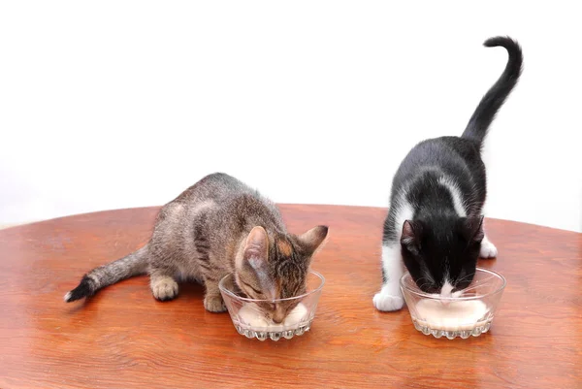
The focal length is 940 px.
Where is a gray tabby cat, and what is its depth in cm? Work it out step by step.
Pixel: (218, 248)
Endpoints: (65, 295), (323, 241)
Size in the image = √((323 − 65)² + (295 − 241)²) = 264 px
Actual size ≈ 32.4 cm
Distance = focal length × actual size / size in the image = 940 × 32.4 / 264 = 115.4 cm
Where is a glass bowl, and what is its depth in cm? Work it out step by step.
Pixel: (264, 325)
Endpoints: (228, 311), (316, 308)
Size in the image = √((316 − 228)² + (311 − 308)²) = 88 px
Actual size ≈ 9.6 cm
Distance = focal length × actual size / size in the image = 940 × 9.6 / 88 = 102.5 cm
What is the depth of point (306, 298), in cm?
101.9
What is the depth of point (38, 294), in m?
1.15
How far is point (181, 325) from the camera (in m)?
1.06
